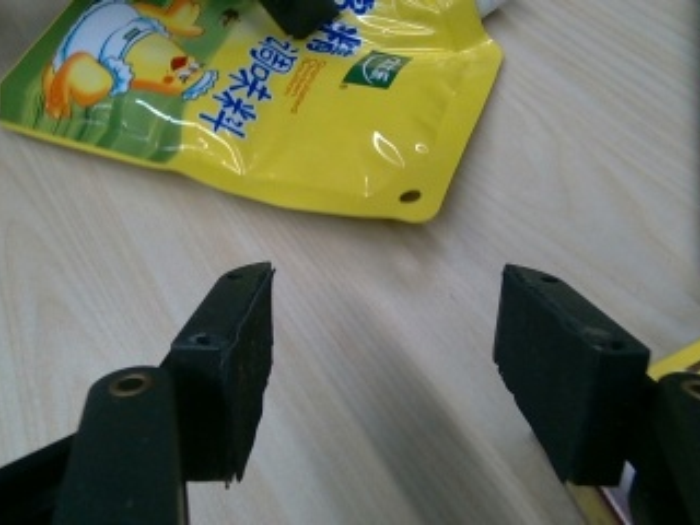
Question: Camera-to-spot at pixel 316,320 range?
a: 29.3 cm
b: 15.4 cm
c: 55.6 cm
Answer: b

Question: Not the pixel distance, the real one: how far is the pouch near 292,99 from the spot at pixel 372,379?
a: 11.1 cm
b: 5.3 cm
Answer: a

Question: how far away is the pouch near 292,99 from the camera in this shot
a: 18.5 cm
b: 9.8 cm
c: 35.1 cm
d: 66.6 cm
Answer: a

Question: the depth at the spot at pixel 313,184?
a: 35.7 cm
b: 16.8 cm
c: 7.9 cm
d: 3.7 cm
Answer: b

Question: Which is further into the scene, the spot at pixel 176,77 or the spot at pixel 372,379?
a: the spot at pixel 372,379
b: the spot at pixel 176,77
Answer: b

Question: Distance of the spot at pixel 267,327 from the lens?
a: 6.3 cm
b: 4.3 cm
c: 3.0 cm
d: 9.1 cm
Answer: d

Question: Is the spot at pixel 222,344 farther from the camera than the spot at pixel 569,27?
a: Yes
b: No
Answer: b

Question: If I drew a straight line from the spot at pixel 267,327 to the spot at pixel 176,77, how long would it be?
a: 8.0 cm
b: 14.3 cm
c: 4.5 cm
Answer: b

